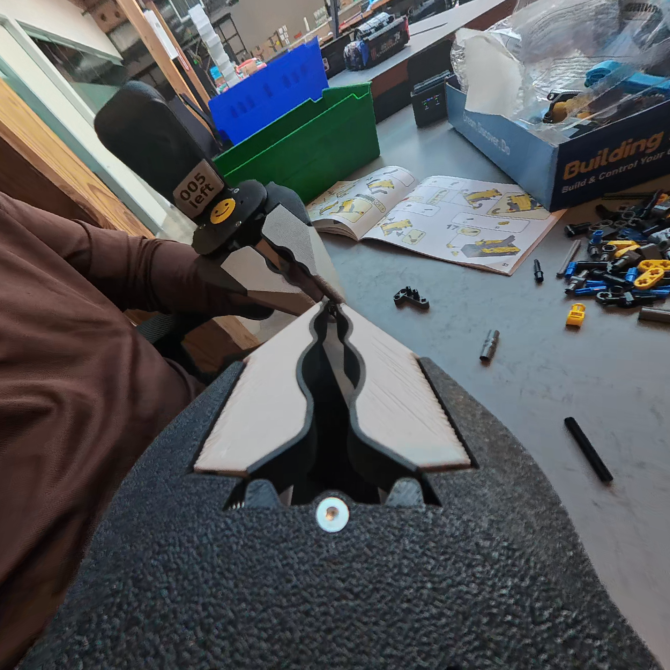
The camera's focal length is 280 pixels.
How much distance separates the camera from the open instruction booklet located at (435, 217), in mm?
312mm
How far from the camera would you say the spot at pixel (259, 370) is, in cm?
9.2cm
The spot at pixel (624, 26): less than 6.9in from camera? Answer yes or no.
no
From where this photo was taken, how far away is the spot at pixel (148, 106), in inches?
6.3in
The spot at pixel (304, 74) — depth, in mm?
641mm
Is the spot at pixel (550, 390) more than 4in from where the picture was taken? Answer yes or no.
yes
